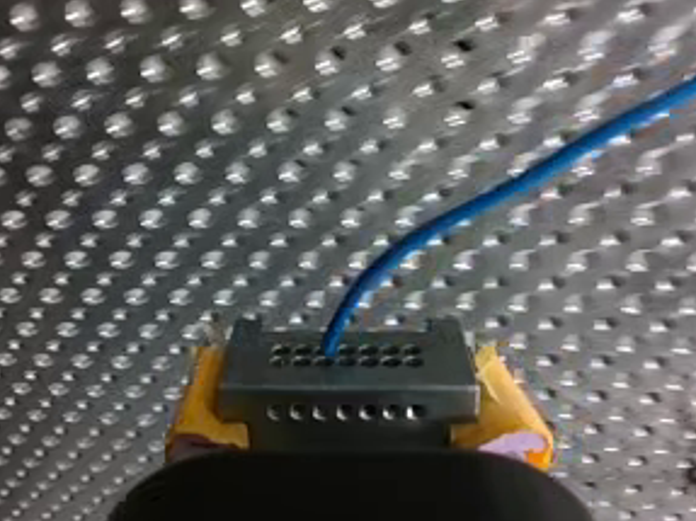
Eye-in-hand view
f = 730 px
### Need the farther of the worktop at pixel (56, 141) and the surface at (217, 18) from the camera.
The worktop at pixel (56, 141).

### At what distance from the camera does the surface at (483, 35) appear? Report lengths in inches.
Approximately 8.7 inches.

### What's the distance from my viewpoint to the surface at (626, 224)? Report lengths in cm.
Approximately 25.2 centimeters.

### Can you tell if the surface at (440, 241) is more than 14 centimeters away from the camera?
Yes.

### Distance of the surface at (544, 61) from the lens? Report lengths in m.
Approximately 0.222 meters.

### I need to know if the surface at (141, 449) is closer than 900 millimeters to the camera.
Yes.

